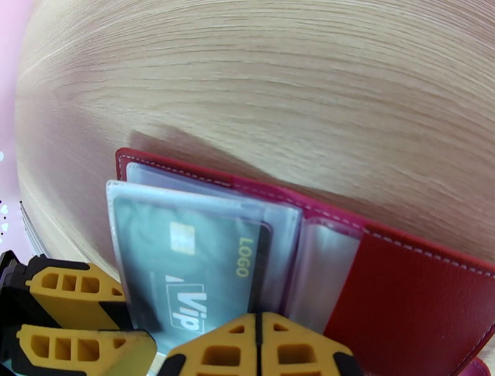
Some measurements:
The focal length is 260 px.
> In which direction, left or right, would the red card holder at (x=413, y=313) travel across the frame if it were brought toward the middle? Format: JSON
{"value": "left"}
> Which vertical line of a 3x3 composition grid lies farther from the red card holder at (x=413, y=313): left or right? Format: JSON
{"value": "left"}
